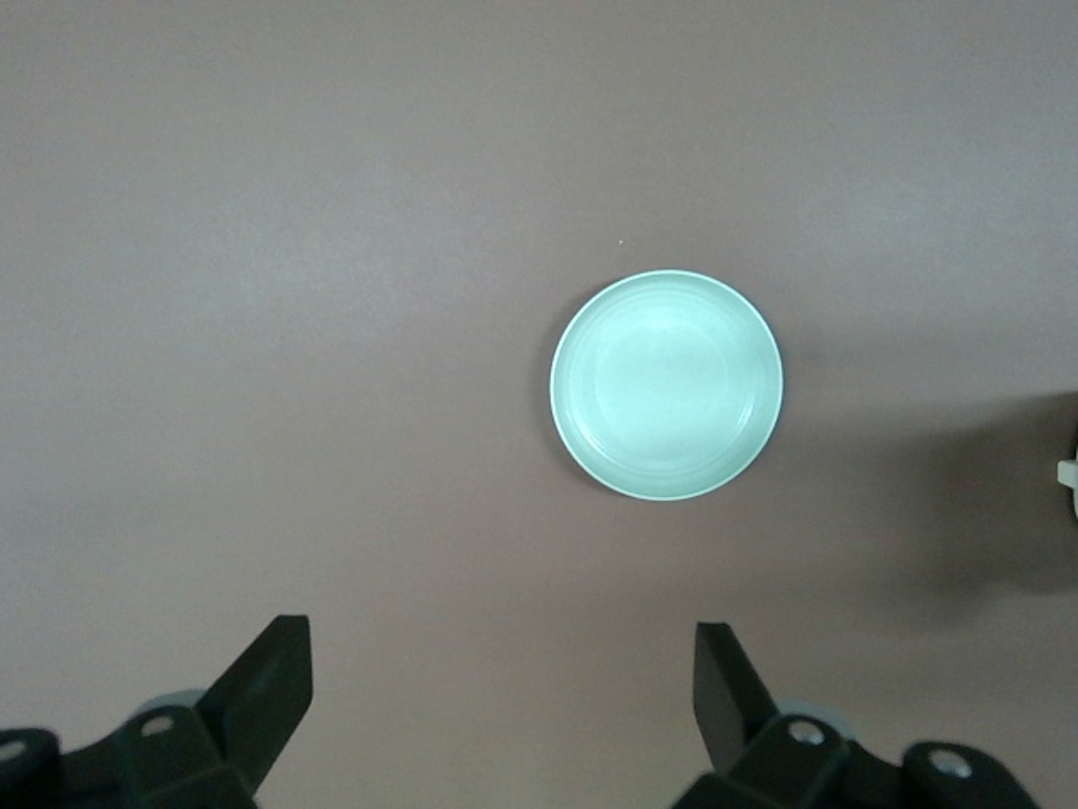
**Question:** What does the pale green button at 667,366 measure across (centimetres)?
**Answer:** 18.3 cm

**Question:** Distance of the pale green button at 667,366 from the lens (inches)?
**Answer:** 21.0 in

